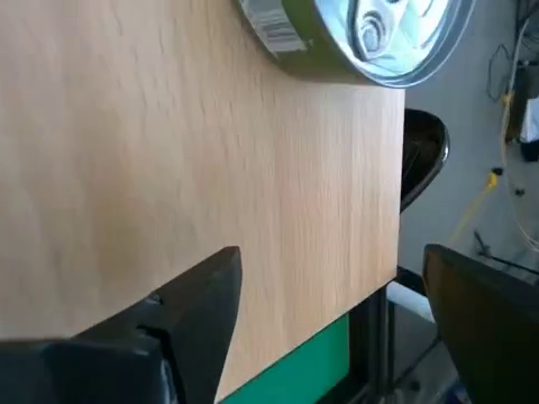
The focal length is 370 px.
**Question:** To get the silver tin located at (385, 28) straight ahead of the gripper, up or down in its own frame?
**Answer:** up

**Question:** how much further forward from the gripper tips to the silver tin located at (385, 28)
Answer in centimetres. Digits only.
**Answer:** 2.4

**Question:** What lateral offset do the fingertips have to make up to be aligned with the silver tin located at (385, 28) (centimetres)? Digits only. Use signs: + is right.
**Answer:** 1.7

